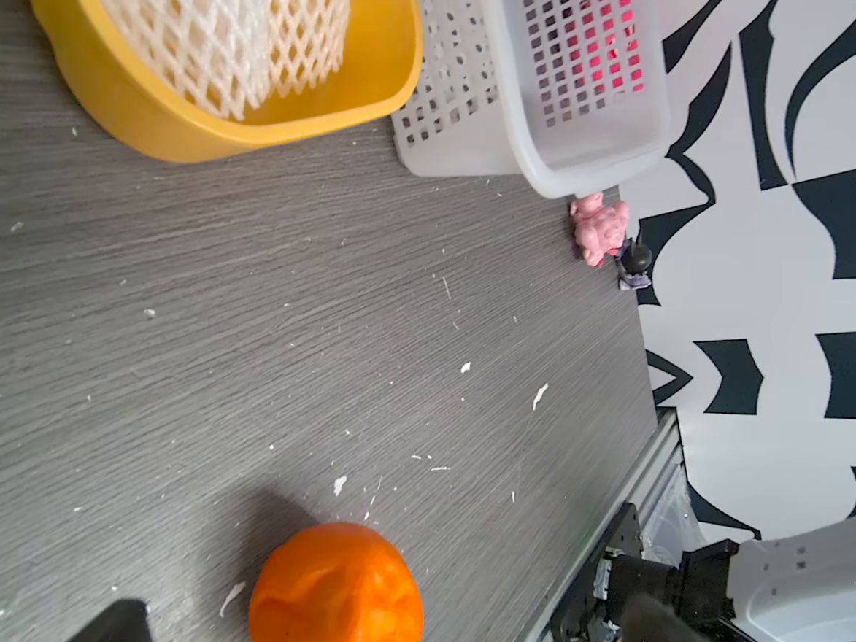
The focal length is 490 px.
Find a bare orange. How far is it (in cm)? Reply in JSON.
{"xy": [338, 604], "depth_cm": 19.8}
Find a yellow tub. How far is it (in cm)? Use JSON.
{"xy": [128, 100], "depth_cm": 16.2}
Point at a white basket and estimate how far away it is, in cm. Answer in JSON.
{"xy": [537, 6], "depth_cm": 41.2}
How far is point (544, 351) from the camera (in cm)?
44.9
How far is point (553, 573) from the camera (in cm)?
43.9
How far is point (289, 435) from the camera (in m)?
0.253
